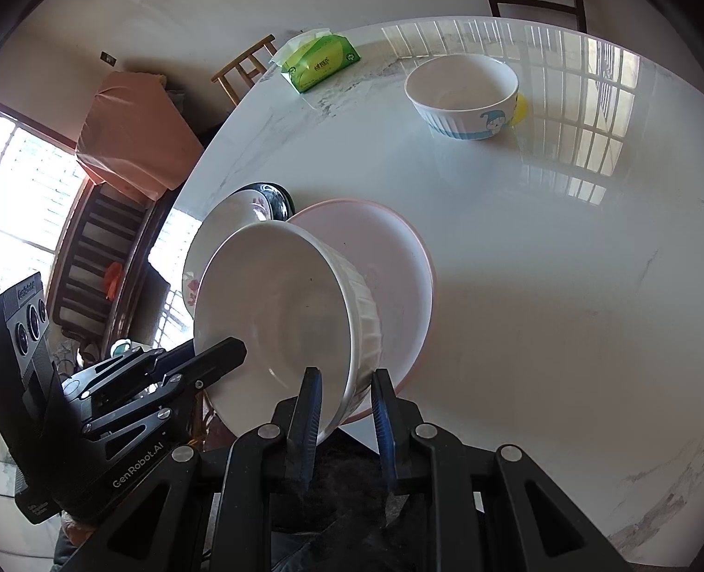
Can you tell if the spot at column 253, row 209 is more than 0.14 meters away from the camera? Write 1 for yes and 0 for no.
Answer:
1
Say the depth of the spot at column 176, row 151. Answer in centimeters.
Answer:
It's about 168.2 centimeters away.
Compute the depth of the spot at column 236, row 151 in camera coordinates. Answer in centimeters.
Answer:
47.1 centimeters, roughly.
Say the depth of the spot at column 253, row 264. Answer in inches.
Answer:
6.3 inches or so.
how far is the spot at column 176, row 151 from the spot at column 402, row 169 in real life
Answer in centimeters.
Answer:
It comes to 215.5 centimeters.
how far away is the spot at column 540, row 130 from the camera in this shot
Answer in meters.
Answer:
0.215 meters, roughly.
